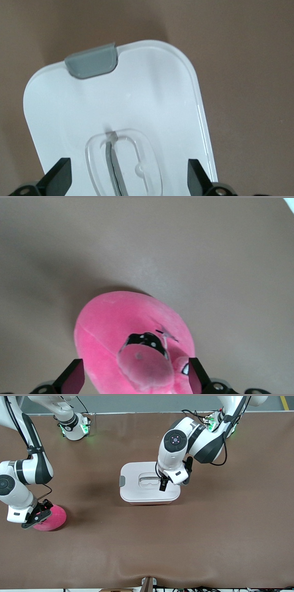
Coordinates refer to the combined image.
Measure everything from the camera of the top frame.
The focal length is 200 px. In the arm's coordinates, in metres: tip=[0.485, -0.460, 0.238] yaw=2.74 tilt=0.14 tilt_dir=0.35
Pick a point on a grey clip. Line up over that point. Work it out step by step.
Grey clip: at (92, 61)
Spot straight below the gripper: (140, 130)
Gap right in the image ≈ -0.054 m
Gap up in the image ≈ 0.089 m
Image right, in the arm's axes = (cos(yaw), sin(yaw)) = (cos(2.74), sin(2.74)) = (-0.920, 0.391)
Image up, in the arm's axes = (-sin(yaw), cos(yaw)) = (-0.391, -0.920)
Move = gap right × image right + gap up × image up = -0.054 × (-0.920, 0.391) + 0.089 × (-0.391, -0.920) = (0.015, -0.103) m
Goal = tip + move = (0.485, -0.460) + (0.015, -0.103) = (0.500, -0.563) m
Length of the move = √(0.015² + (-0.103)²) = 0.104 m
Lined up before the move (within 0.02 m)? 0.104 ≥ 0.02, so no
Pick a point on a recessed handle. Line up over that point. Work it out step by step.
Recessed handle: at (122, 171)
Spot straight below the gripper: (140, 130)
Gap right in the image ≈ -0.029 m
Gap up in the image ≈ -0.063 m
Image right, in the arm's axes = (cos(yaw), sin(yaw)) = (cos(2.74), sin(2.74)) = (-0.920, 0.391)
Image up, in the arm's axes = (-sin(yaw), cos(yaw)) = (-0.391, -0.920)
Move = gap right × image right + gap up × image up = -0.029 × (-0.920, 0.391) + (-0.063) × (-0.391, -0.920) = (0.051, 0.047) m
Goal = tip + move = (0.485, -0.460) + (0.051, 0.047) = (0.536, -0.413) m
Length of the move = √(0.051² + 0.047²) = 0.069 m
Lined up before the move (within 0.02 m)? 0.069 ≥ 0.02, so no
